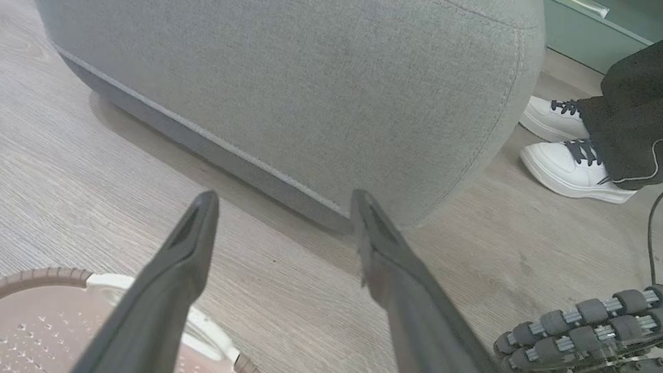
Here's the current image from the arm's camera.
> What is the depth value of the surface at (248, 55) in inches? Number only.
11.2
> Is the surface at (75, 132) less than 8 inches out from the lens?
no
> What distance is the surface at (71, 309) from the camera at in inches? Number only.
9.1
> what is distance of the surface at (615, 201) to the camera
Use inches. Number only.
31.0
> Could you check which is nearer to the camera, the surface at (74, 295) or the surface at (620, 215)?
surface at (74, 295)
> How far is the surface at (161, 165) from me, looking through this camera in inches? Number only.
18.3
